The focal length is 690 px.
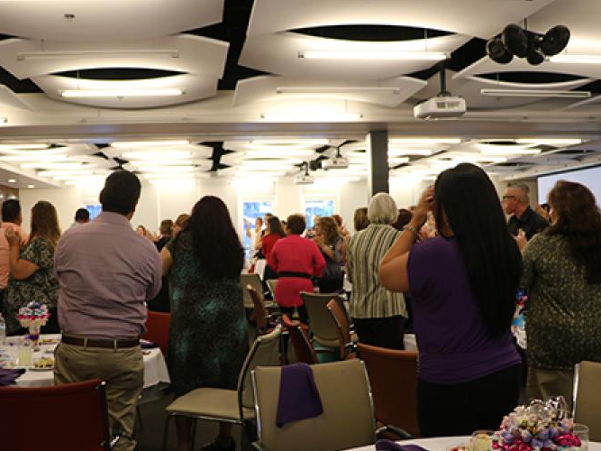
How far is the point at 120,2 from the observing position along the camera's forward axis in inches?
219

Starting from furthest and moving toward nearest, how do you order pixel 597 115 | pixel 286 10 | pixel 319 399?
pixel 597 115, pixel 286 10, pixel 319 399

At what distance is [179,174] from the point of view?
742 inches

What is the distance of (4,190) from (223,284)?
18.2m

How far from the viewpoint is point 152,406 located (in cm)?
576

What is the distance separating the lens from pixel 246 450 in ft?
13.0

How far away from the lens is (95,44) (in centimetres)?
710

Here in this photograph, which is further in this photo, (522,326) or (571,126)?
(571,126)

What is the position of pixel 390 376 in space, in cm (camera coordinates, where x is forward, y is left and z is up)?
(338, -44, -73)

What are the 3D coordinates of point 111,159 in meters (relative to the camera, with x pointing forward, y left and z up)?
(15.72, 4.36, 1.53)

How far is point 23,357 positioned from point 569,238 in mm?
2749

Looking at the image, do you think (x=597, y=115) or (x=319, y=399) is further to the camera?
(x=597, y=115)

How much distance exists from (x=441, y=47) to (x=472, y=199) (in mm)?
5509

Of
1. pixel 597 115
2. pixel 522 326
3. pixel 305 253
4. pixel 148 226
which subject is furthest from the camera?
pixel 148 226

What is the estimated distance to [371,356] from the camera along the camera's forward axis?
3439mm

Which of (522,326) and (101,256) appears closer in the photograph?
(101,256)

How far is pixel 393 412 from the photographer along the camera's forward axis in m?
3.43

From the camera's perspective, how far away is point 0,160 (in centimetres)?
1456

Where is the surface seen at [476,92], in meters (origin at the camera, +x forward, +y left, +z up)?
(9.88, -2.47, 1.87)

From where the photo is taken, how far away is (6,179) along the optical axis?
1715cm

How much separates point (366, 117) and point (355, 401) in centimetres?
812

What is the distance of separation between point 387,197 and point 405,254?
8.35 feet

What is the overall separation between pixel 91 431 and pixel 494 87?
8009mm
